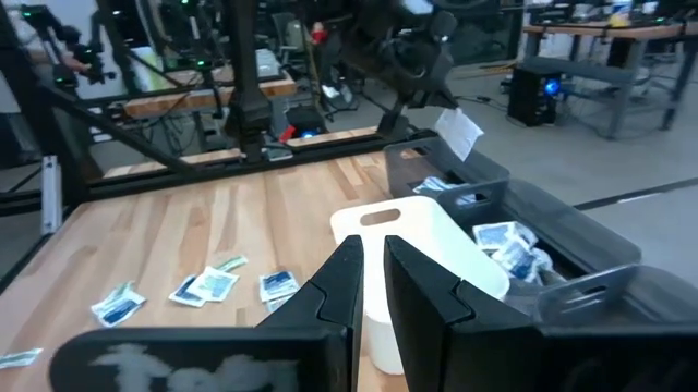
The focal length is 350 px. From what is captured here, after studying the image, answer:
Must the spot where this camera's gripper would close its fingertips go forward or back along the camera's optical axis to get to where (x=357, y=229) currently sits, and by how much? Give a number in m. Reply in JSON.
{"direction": "forward", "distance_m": 0.352}

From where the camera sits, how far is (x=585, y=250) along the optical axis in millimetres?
403

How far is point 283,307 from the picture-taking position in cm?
6.4

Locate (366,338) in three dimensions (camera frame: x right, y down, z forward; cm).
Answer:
(2.0, 14.8, 36.6)

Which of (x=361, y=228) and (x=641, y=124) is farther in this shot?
(x=641, y=124)

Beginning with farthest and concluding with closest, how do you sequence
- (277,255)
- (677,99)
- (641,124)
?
(641,124), (677,99), (277,255)

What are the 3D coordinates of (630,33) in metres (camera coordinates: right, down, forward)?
(1.565, -0.898, 1.933)

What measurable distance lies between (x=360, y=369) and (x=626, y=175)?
2624 millimetres

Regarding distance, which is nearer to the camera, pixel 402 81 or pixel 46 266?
pixel 402 81

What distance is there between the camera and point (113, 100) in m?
1.65

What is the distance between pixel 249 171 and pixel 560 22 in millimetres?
2648

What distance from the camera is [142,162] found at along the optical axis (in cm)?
86.3

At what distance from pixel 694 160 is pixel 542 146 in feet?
2.97

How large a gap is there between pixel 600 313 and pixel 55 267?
2.335ft

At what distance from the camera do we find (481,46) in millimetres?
4594

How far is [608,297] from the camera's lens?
0.33 meters

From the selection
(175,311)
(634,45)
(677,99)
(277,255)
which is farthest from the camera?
(677,99)

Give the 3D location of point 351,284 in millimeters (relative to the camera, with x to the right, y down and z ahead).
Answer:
(1, 18, 73)

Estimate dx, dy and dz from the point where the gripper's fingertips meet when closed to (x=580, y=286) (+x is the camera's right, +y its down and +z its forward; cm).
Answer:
(19.4, 6.2, 19.9)

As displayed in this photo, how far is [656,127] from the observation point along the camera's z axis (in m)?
2.88

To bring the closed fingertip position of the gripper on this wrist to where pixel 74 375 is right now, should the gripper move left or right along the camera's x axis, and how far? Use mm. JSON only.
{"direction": "left", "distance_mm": 37}

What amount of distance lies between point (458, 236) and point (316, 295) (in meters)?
0.35

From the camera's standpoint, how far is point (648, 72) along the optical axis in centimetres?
248.4

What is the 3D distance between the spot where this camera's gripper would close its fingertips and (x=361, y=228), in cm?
35.6

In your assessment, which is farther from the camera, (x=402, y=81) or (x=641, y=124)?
(x=641, y=124)

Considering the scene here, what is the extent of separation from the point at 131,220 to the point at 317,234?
358mm

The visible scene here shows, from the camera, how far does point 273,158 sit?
0.80 meters
